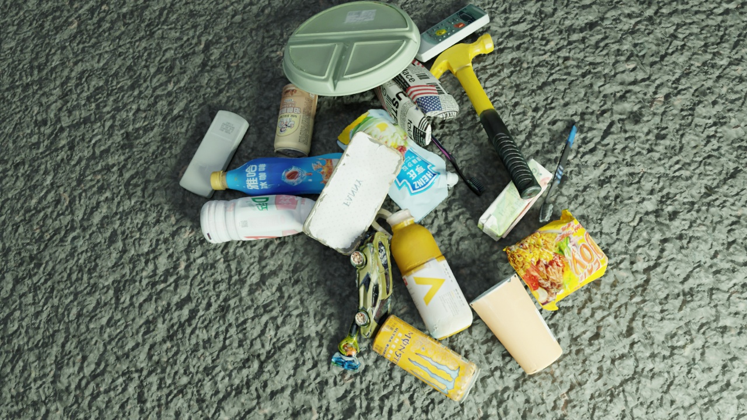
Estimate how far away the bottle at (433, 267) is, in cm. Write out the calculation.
Endpoints: (395, 212), (456, 333)
Physical span ≈ 19.5 cm
Apparent span = √((456 - 395)² + (333 - 212)²) = 136 px
Focal length ≈ 540 px
Distance = focal length × physical span / apparent span = 540 × 19.5 / 136 = 77.4 cm
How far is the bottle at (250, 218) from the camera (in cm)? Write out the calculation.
Endpoints: (200, 222), (310, 211)
Physical span ≈ 17.2 cm
Apparent span = √((310 - 200)² + (222 - 211)²) = 111 px
Distance = focal length × physical span / apparent span = 540 × 17.2 / 111 = 83.7 cm
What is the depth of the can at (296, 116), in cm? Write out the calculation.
Endpoints: (300, 88), (289, 156)
Physical span ≈ 11.1 cm
Apparent span = √((300 - 289)² + (156 - 88)²) = 69 px
Distance = focal length × physical span / apparent span = 540 × 11.1 / 69 = 86.9 cm
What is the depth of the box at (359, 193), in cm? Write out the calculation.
Endpoints: (382, 143), (324, 245)
Physical span ≈ 17.0 cm
Apparent span = √((382 - 324)² + (245 - 143)²) = 117 px
Distance = focal length × physical span / apparent span = 540 × 17.0 / 117 = 78.5 cm
